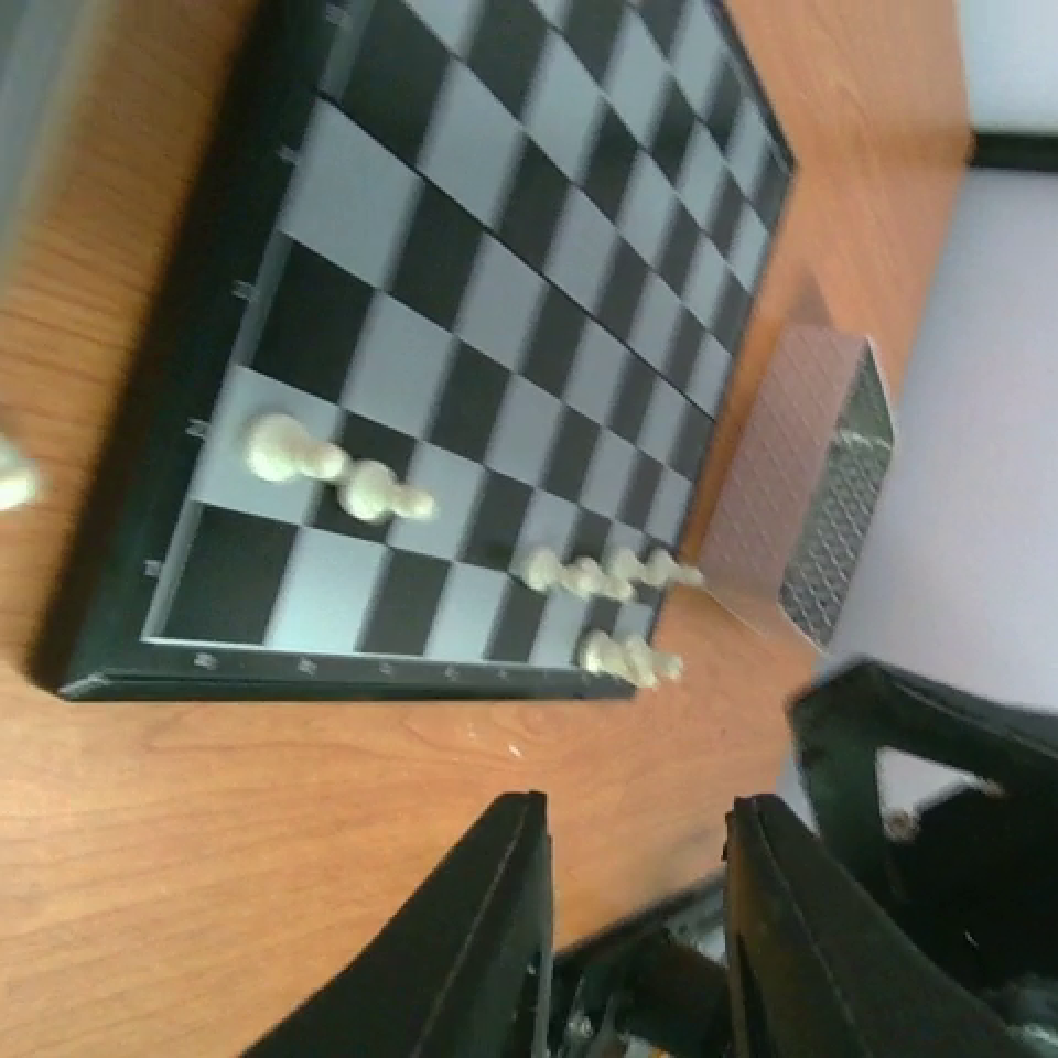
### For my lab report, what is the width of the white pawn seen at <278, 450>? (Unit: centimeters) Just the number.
1.4

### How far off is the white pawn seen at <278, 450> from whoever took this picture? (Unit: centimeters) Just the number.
19.8

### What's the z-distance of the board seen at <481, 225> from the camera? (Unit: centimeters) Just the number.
24.8

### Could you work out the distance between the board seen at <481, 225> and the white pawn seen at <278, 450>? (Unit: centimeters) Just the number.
9.4

